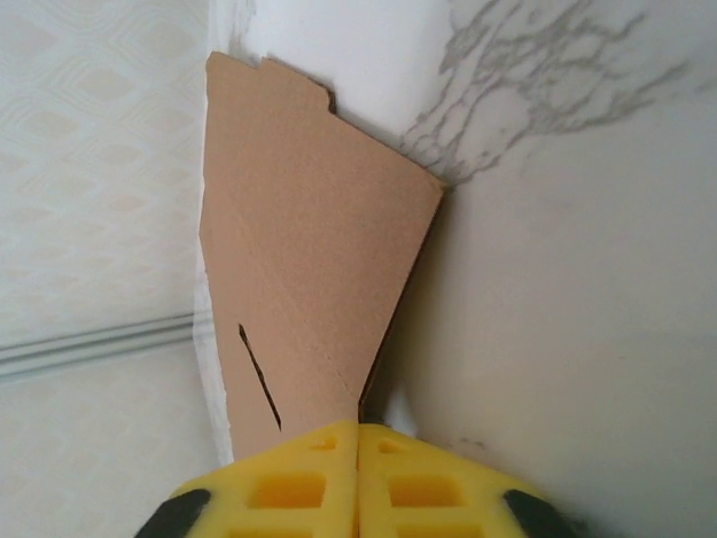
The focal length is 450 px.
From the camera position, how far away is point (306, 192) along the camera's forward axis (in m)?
0.133

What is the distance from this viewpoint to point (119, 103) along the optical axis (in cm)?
28.8

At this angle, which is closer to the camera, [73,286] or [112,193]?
[112,193]

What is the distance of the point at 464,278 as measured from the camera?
76 millimetres

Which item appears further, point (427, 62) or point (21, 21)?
point (21, 21)

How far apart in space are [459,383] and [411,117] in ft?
0.161

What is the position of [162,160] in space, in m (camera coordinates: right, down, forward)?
(-0.152, -0.084, 0.348)

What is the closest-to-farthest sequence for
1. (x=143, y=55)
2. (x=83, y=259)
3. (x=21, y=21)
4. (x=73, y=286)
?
1. (x=21, y=21)
2. (x=143, y=55)
3. (x=83, y=259)
4. (x=73, y=286)

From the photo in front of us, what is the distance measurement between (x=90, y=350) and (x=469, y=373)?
0.647m

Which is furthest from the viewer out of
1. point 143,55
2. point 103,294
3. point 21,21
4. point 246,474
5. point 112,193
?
point 103,294

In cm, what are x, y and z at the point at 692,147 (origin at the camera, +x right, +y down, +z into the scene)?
(3.2, -1.1, 4.2)

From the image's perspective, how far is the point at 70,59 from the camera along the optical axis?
25.0 centimetres

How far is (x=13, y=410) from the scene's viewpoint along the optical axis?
1.803ft

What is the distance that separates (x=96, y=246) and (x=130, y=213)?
0.189 feet

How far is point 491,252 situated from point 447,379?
0.028m

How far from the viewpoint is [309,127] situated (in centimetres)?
12.3

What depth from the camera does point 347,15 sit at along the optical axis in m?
0.098

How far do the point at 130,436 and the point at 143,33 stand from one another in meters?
0.513

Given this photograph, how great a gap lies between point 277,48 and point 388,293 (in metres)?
0.091

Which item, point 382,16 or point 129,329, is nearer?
point 382,16

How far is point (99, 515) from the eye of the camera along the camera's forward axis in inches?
20.96

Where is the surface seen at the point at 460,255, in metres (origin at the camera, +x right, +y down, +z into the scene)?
(0.017, -0.002, 0.076)

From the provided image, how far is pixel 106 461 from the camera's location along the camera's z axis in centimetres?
56.0
